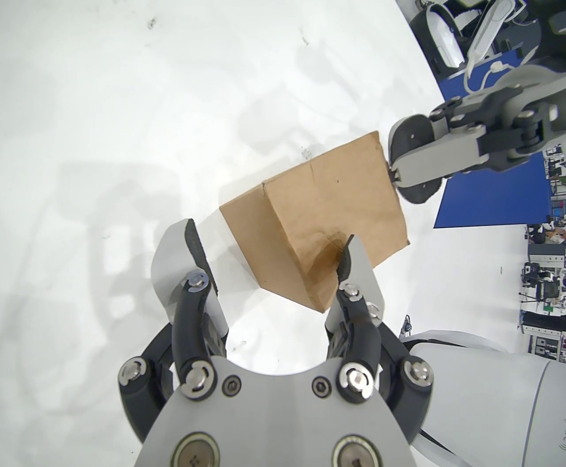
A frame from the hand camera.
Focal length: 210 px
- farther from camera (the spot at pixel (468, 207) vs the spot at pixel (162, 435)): spot at pixel (468, 207)
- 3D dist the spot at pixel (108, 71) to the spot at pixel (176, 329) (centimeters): 17.5
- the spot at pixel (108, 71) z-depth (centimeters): 13.1
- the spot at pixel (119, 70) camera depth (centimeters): 13.5
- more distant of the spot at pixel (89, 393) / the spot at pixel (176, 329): spot at pixel (89, 393)
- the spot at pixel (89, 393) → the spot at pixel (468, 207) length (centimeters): 126.1
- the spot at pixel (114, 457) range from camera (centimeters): 12.5
